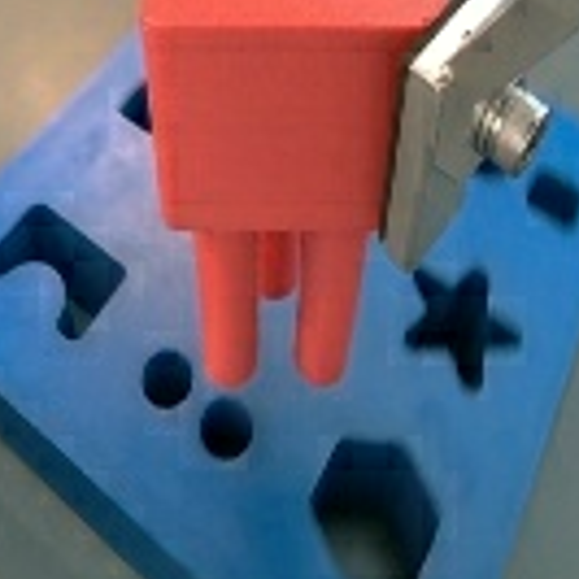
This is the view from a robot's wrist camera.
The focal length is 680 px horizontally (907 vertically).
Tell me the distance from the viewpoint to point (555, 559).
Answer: It's 0.280 meters away.
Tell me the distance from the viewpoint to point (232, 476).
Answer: It's 0.233 meters away.
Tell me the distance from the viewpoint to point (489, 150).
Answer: It's 0.112 meters away.
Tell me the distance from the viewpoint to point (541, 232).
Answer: It's 0.293 meters away.
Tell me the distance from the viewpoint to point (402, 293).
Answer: It's 0.272 meters away.
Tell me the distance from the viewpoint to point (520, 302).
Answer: It's 0.275 meters away.
